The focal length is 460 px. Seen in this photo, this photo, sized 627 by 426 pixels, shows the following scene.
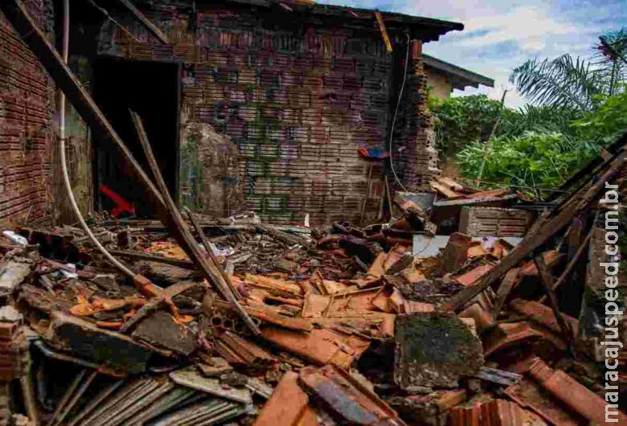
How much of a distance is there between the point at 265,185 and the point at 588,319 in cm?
736

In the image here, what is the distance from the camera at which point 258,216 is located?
10.1m

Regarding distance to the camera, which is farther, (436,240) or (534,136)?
(534,136)

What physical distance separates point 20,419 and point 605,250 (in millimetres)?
4436

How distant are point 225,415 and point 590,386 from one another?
279 cm

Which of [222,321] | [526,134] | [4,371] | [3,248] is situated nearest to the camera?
[4,371]

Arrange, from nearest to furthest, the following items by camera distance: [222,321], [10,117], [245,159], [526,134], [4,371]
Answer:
[4,371]
[222,321]
[10,117]
[245,159]
[526,134]

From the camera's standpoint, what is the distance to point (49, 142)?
7410mm

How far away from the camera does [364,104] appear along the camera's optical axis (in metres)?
10.3

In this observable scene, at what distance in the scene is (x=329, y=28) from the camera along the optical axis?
387 inches

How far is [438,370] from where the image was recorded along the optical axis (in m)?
3.47

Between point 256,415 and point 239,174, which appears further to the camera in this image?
point 239,174

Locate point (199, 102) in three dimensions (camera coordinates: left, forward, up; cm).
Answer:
(237, 960, 230)

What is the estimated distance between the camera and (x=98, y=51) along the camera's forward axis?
9062mm

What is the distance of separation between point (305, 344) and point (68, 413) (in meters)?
1.71

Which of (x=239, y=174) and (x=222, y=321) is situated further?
(x=239, y=174)

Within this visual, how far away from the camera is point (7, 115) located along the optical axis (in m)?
5.57

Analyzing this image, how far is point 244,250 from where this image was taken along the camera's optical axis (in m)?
7.66

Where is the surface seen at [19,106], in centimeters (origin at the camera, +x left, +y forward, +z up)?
(382, 600, 139)

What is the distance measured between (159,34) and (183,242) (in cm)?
675

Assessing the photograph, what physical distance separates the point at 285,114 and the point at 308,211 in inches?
86.3

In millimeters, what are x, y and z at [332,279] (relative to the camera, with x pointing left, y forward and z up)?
(-275, 6715, -965)

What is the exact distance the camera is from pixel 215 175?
9.88 metres
